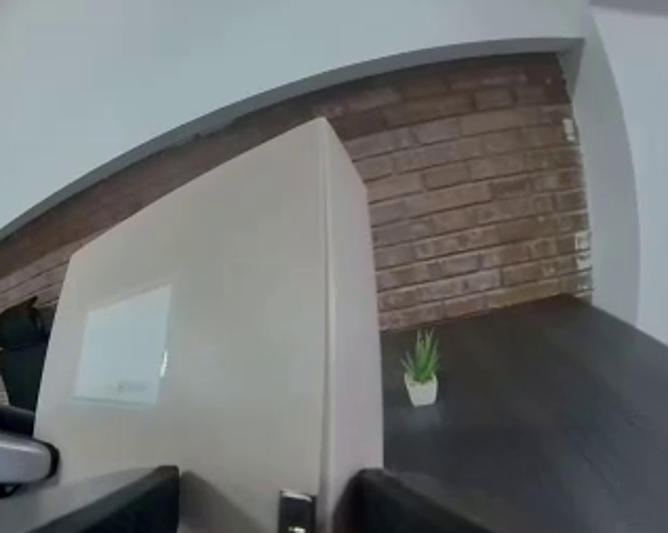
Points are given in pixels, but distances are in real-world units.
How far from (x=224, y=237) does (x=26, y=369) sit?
130.9 centimetres

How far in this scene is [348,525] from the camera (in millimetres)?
74

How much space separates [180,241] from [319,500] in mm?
110

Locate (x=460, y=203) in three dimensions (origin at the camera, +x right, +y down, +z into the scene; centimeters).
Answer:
(33.7, -17.1, 85.3)

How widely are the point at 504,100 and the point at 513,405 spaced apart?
0.756 metres

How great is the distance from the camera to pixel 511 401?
50.4 centimetres

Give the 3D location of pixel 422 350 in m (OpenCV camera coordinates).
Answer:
(0.160, 0.145, 0.555)

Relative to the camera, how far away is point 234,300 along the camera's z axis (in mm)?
104

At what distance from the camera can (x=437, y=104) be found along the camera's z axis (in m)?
0.812

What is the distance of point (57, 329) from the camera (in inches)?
5.33

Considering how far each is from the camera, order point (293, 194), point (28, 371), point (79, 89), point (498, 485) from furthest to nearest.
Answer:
point (28, 371) > point (79, 89) > point (498, 485) > point (293, 194)

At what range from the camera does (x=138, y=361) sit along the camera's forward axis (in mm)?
107

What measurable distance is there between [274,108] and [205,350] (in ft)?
2.819

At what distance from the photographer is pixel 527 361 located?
0.610 meters

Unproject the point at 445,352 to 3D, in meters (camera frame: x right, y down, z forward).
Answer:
(0.264, 0.193, 0.722)

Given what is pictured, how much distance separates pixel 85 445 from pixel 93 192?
3.481 ft

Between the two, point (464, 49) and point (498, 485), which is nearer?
point (498, 485)

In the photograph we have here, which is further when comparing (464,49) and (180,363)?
(464,49)

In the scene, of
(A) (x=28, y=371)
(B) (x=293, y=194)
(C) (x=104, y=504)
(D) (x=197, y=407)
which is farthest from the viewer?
(A) (x=28, y=371)

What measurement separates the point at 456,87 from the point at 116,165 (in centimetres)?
93.0

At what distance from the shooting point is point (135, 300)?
12.0cm

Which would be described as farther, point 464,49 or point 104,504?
point 464,49

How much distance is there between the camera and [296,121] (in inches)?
32.50
